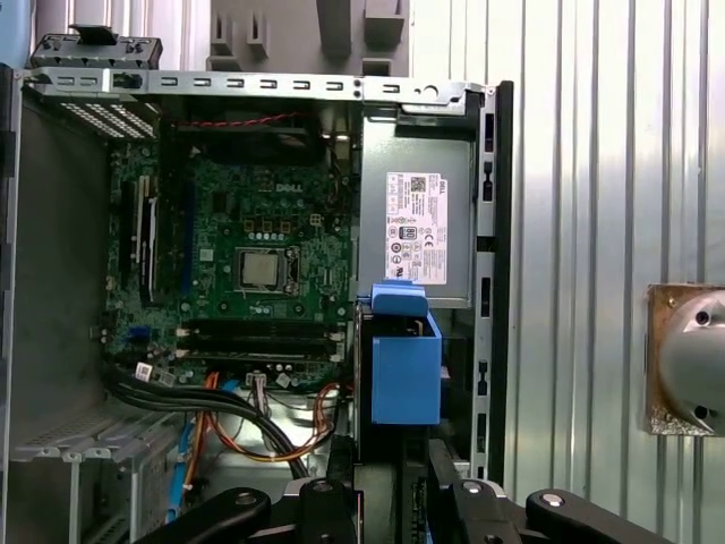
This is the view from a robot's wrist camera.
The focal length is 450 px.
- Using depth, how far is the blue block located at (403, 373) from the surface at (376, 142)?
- Estimated: 0.221 m.
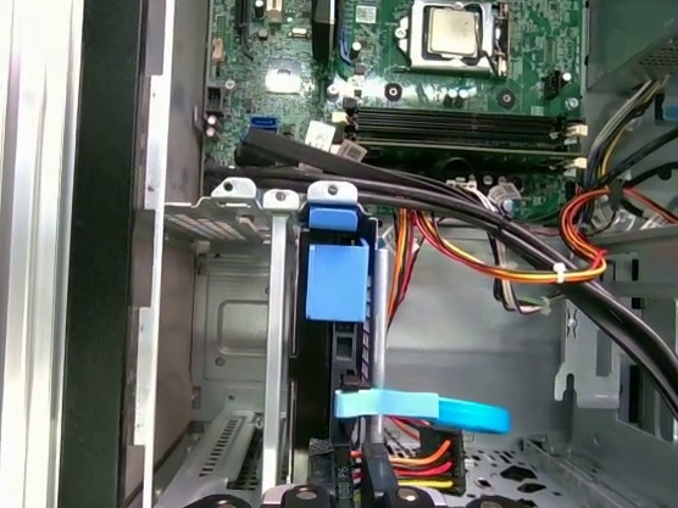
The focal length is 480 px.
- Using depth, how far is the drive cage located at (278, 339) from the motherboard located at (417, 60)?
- Estimated: 0.227 m.
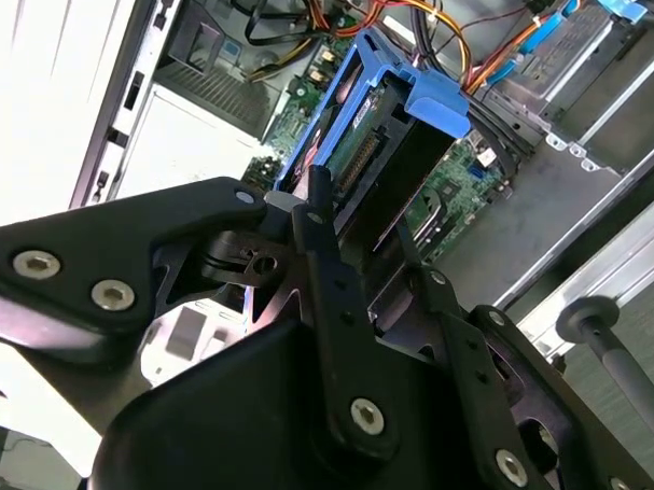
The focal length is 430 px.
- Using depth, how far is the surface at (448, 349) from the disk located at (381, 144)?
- Estimated: 0.068 m.
